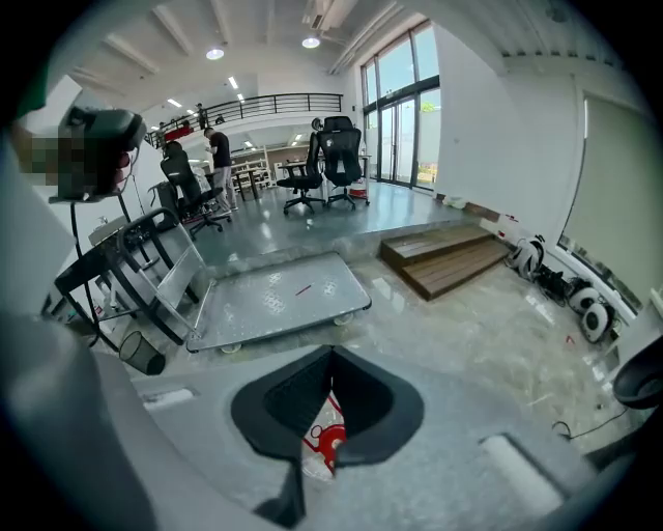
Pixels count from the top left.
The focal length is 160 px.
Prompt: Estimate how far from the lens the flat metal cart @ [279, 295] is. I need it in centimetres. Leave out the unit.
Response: 94.5

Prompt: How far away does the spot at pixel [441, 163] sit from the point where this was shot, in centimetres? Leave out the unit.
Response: 235.2

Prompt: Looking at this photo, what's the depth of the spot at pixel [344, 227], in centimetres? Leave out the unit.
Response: 150.5

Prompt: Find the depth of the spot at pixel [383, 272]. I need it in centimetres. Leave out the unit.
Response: 138.4

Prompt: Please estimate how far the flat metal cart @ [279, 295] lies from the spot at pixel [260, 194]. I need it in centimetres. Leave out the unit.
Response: 439.5

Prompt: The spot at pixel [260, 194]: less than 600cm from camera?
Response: Yes.

